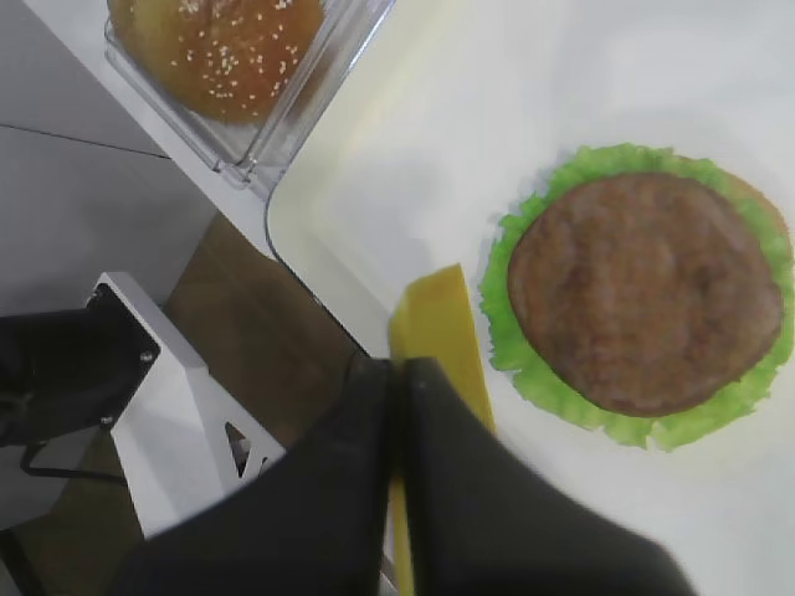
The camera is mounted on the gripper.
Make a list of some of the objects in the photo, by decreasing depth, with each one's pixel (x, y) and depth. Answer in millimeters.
- clear plastic container: [258, 155]; 306 mm
- sesame burger bun: [227, 61]; 297 mm
- green lettuce leaf: [533, 379]; 267 mm
- sesame burger bun: [744, 188]; 230 mm
- brown burger patty: [647, 293]; 222 mm

